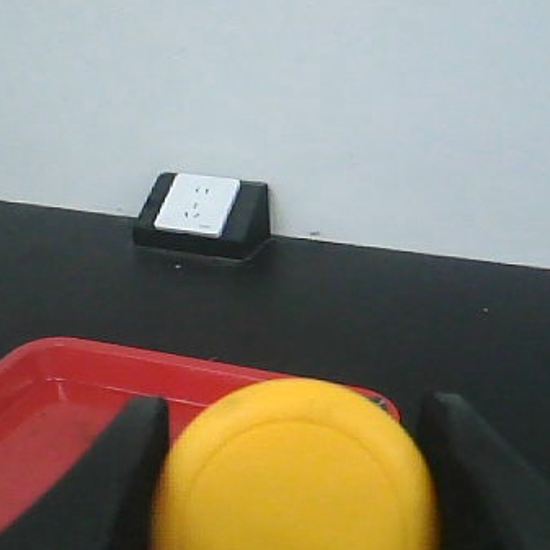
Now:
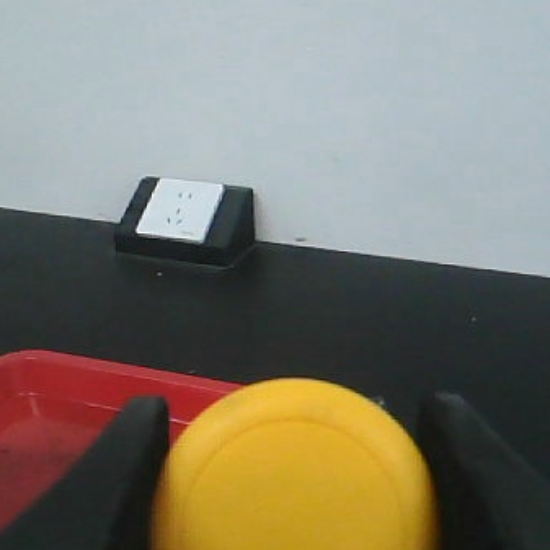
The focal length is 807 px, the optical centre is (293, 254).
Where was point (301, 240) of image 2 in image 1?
[315, 234]
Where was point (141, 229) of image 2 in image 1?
[159, 223]
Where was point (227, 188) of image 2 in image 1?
[243, 183]
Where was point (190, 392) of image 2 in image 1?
[212, 377]
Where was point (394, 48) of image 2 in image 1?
[407, 46]
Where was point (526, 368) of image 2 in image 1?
[536, 356]
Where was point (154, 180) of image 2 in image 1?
[171, 175]
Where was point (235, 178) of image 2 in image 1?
[251, 174]
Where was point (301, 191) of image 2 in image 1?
[315, 187]
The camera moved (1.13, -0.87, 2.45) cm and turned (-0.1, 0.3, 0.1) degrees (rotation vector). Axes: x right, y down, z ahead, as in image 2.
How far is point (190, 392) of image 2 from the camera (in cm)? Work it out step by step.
Match in image 1: (212, 377)
Lens distortion: small
Without the rotation = (212, 377) rotated by (0.1, -0.3, -0.1) degrees = (208, 376)
Parallax in x = 208 − 190 = 18 px
Pixels from centre = 208 − 293 = -85 px
Depth = (focal length × move right − pixels from centre × move ahead) / parallax = (807 × 1.13 − (-85) × 2.45) / 18 = (911.91 − (-208.25)) / 18 = 1120.16 / 18 = 62.2 cm
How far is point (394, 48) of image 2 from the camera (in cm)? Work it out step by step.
Match in image 1: (407, 46)
Lens distortion: small
Without the rotation = (407, 46) rotated by (0.1, -0.3, -0.1) degrees = (402, 44)
Parallax in x = 402 − 394 = 8 px, too small to triangulate
Depth ≈ 86.1 cm
